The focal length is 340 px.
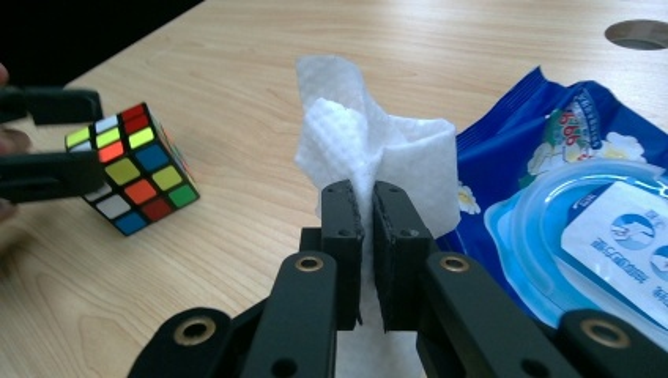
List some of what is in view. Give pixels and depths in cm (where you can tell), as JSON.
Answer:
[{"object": "white wet wipe", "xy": [371, 142], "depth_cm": 12.1}, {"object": "clear round lid", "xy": [599, 237]}, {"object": "blue wipe packet", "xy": [567, 158], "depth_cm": 17.8}]

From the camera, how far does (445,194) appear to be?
0.131 metres

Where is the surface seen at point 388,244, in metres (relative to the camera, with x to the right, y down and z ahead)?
(0.012, 0.013, 0.076)

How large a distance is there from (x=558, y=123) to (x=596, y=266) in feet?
0.235

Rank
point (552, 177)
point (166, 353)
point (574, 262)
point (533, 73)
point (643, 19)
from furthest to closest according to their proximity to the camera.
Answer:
point (643, 19) → point (533, 73) → point (552, 177) → point (574, 262) → point (166, 353)

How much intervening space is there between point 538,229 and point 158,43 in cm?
49.5

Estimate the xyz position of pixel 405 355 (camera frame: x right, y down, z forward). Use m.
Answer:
(0.032, 0.072, 0.148)

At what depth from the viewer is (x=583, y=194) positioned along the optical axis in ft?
0.522

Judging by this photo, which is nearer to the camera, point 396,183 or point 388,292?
point 388,292

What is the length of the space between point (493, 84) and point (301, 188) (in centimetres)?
17.3

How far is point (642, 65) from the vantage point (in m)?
0.250

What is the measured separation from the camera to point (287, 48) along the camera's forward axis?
375 millimetres

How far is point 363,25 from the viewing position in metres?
0.376

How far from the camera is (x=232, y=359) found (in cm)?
5.5

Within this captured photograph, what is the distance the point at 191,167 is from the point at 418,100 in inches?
7.42

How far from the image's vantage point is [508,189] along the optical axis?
0.572 feet

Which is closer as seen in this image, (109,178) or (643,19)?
(109,178)

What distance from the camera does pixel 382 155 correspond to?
11.4 cm
